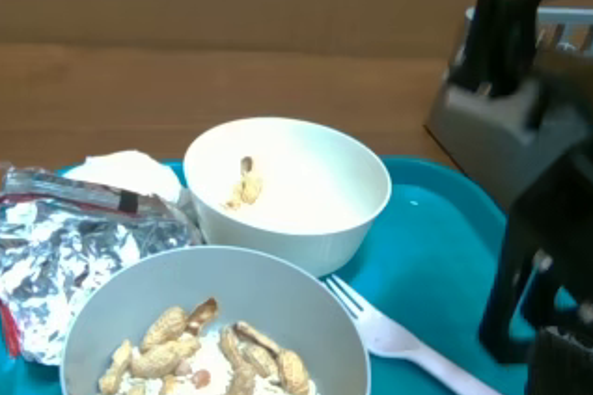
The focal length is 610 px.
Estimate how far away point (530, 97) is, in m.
0.222
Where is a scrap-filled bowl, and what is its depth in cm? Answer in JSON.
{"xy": [267, 293], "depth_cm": 28.5}
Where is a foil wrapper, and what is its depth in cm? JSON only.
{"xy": [64, 231], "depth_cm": 29.0}
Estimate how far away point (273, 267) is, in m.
0.282
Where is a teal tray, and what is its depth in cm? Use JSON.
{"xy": [420, 269], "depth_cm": 35.7}
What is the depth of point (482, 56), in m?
0.229
